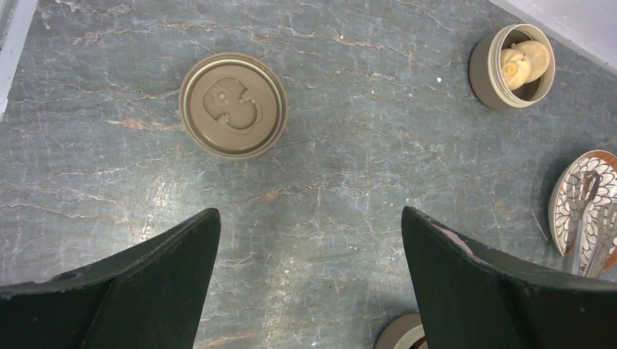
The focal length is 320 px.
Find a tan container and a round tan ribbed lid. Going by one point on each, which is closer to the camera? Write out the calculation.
Tan container: pixel (491, 90), depth ≈ 44.0 cm
Round tan ribbed lid: pixel (232, 91), depth ≈ 35.2 cm
Compare the depths: 35.2 < 44.0
Closer: round tan ribbed lid
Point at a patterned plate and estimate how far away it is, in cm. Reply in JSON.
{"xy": [598, 161], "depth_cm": 53.3}
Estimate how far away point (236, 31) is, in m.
0.358
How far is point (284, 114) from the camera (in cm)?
36.4
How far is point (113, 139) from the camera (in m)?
0.321
